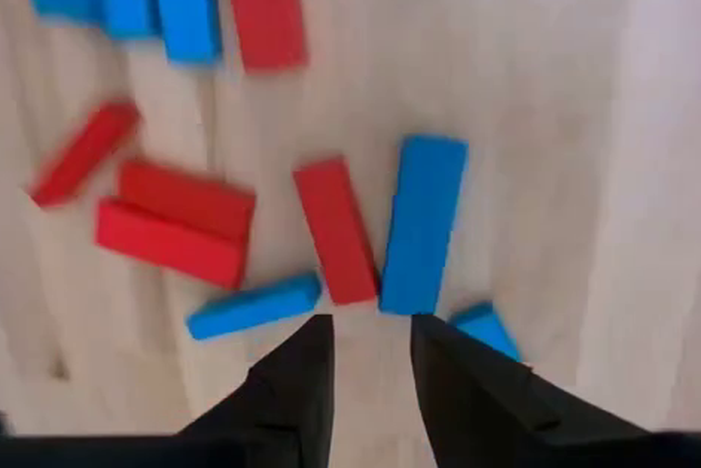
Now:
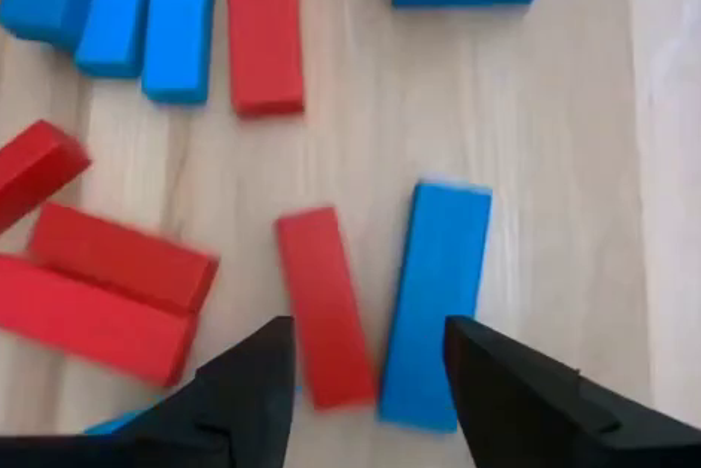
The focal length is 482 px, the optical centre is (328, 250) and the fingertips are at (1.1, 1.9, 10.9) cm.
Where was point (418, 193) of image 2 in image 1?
[406, 147]
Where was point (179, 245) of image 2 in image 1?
[225, 187]
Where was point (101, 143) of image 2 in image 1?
[146, 97]
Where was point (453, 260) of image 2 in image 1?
[433, 201]
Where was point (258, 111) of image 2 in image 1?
[267, 67]
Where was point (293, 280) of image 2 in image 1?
[312, 220]
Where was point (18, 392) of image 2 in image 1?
[140, 288]
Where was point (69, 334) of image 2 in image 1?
[163, 257]
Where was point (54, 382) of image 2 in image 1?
[161, 281]
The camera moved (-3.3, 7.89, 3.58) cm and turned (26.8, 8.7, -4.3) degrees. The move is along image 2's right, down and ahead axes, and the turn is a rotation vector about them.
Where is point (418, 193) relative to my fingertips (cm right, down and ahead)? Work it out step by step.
Match in image 1: (406, 147)
Lens distortion: small
With the camera's turn undone = (406, 147) rotated by (-26.8, -8.7, 4.3) degrees = (330, 380)
Disparity in y = 380 - 193 = 187 px
Pixels from centre = 380 - 250 = 130 px
Depth = (focal length · move down - pixels from centre · move ahead) / disparity = (482 · 7.89 - 130 · 3.58) / 187 = (3802.98 - 465.4) / 187 = 3337.58 / 187 = 17.8 cm
Right of the camera = (x - centre x) · depth / focal length = (418 - 328) · 17.8 / 482 = 3.3 cm
Down from the camera = (y - centre y) · depth / focal length = (193 - 250) · 17.8 / 482 = -2.1 cm
Offset = (right, down, depth) - fingertips = (3.3, -2.1, 17.8) - (1.1, 1.9, 10.9) = (2.2, -4.0, 6.9) cm
Would closing now pinch that exact spot? no
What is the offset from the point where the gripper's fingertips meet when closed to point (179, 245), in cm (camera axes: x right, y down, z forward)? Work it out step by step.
Match in image 1: (225, 187)
Lens distortion: small
With the camera's turn undone = (225, 187) rotated by (-26.8, -8.7, 4.3) degrees = (133, 410)
Disparity in y = 410 - 245 = 165 px
Pixels from centre = 410 - 250 = 160 px
Depth = (focal length · move down - pixels from centre · move ahead) / disparity = (482 · 7.89 - 160 · 3.58) / 165 = (3802.98 - 572.8) / 165 = 3230.18 / 165 = 19.6 cm
Right of the camera = (x - centre x) · depth / focal length = (179 - 328) · 19.6 / 482 = -6.1 cm
Down from the camera = (y - centre y) · depth / focal length = (245 - 250) · 19.6 / 482 = -0.2 cm
Offset = (right, down, depth) - fingertips = (-6.1, -0.2, 19.6) - (1.1, 1.9, 10.9) = (-7.2, -2.1, 8.7) cm
Would closing now pinch that exact spot? no
